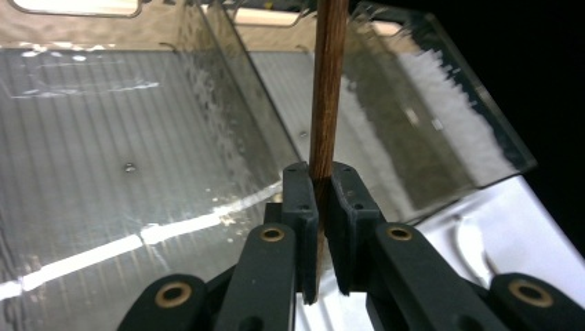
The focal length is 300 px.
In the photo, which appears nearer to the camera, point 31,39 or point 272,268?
point 272,268

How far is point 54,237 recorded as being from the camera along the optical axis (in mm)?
190

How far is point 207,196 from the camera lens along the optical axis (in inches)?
9.75

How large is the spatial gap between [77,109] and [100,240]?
10.8 cm

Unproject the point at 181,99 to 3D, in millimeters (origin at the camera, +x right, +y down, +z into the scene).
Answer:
(-103, -61, 279)

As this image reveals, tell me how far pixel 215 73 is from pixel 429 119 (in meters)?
0.221

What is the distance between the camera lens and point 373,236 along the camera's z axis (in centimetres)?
7.2

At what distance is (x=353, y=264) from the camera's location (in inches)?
3.09

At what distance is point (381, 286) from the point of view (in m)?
0.071

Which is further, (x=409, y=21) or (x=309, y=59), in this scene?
(x=409, y=21)

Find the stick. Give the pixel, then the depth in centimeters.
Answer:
[327,83], 8.6 centimeters

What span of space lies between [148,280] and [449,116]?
0.440m

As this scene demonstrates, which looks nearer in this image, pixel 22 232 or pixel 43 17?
pixel 22 232

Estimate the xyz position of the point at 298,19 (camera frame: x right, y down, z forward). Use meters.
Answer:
(0.008, -0.177, 0.363)

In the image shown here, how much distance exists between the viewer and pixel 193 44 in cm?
27.6

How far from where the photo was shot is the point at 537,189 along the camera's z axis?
0.546m

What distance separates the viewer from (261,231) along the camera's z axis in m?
0.074

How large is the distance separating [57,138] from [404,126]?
31.3cm
